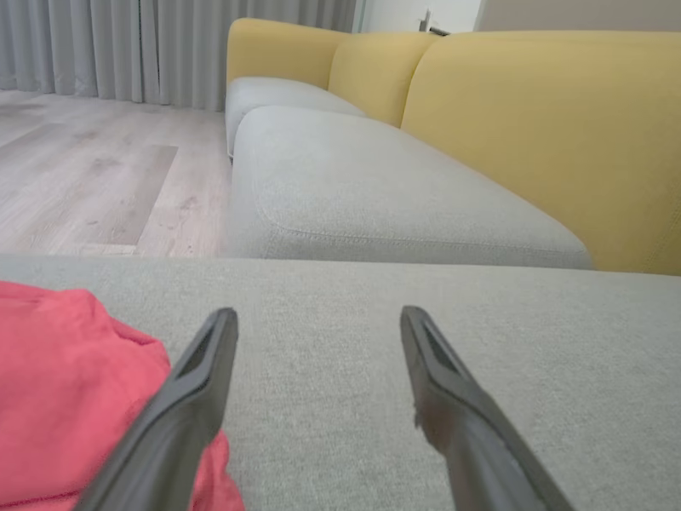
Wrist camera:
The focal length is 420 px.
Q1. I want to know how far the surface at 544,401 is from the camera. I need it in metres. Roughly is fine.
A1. Around 0.23 metres

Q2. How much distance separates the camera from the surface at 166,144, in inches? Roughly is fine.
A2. Around 83 inches

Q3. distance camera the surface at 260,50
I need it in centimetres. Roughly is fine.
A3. Around 250 centimetres

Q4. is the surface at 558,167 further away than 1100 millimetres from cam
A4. No

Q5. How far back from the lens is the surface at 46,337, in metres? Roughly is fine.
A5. Around 0.15 metres

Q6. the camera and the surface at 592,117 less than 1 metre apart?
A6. Yes

